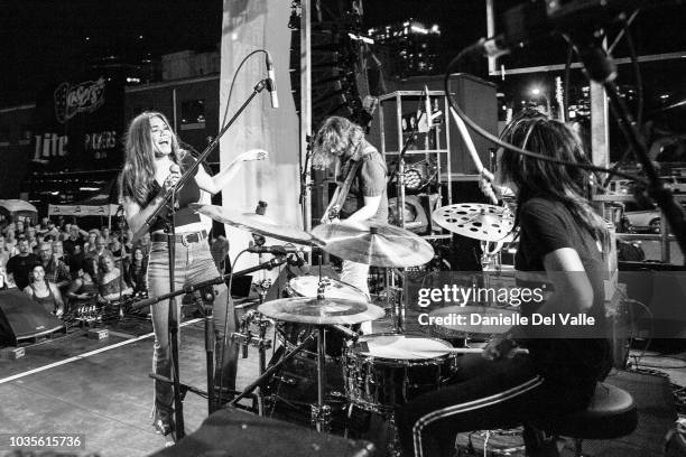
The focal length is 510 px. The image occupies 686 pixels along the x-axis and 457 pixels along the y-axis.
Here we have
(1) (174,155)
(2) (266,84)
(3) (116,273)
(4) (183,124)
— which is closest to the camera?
(2) (266,84)

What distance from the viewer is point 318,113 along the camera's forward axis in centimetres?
823

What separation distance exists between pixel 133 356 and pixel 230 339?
2.47 meters

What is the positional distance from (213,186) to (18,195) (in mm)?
35814

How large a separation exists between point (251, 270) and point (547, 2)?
1.85 m

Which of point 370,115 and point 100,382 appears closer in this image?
point 100,382

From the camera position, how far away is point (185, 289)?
245 cm

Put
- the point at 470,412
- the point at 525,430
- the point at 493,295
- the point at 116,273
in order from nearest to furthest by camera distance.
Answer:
the point at 470,412, the point at 525,430, the point at 493,295, the point at 116,273

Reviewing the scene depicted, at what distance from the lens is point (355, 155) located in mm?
4066

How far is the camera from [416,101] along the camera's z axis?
41.3 ft

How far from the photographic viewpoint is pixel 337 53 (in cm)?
764

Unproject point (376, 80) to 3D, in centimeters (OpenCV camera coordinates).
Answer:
(52, -231, 788)

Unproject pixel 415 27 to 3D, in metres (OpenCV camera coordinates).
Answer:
(1.75, -4.88, 12.28)

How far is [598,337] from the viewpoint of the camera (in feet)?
5.88

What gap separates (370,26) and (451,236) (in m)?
7.92

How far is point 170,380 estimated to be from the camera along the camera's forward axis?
9.61 ft

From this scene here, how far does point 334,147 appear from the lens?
4031 millimetres

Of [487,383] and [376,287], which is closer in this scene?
[487,383]

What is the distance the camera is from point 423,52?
1320 cm

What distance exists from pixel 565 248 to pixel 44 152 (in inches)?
1222

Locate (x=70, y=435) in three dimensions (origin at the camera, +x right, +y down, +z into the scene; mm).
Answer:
(-1804, 1367, 3344)

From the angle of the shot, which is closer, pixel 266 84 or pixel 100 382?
pixel 266 84

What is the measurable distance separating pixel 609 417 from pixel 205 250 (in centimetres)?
239
